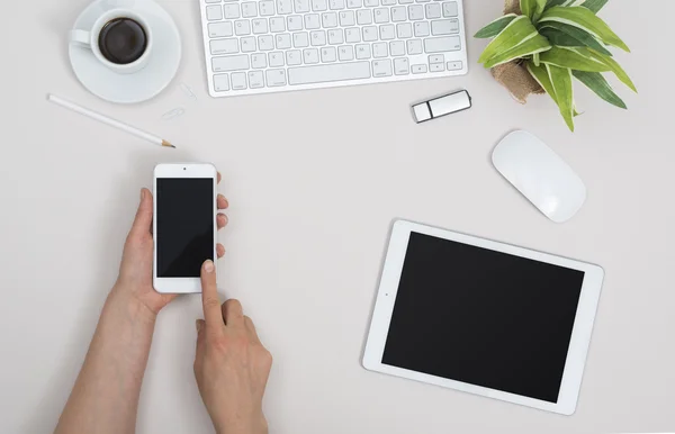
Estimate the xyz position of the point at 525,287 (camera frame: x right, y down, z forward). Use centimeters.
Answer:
(28, 10, 89)

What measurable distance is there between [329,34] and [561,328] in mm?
559

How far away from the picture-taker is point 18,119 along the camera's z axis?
0.88m

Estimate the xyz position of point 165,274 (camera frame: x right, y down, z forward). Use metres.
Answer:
(-0.25, 0.08, 0.86)

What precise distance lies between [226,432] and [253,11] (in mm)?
610

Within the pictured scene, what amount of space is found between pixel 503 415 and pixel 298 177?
0.47 meters

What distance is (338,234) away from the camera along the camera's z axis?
0.90 meters

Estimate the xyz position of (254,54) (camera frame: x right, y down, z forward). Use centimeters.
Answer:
(-12, -24, 88)

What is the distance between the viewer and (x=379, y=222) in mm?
898

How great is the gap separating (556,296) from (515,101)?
0.30 metres

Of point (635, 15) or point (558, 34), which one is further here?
point (635, 15)

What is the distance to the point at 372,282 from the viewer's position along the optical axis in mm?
896

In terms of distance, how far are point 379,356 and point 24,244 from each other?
55cm

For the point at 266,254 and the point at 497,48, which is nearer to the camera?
the point at 497,48

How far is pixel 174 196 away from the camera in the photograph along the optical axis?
2.82 ft

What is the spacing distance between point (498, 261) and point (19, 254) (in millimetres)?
713

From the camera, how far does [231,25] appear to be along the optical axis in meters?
0.88

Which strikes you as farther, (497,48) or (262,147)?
(262,147)

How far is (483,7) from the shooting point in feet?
2.95

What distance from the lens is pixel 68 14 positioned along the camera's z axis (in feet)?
2.89

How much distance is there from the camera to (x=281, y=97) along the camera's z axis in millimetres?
894
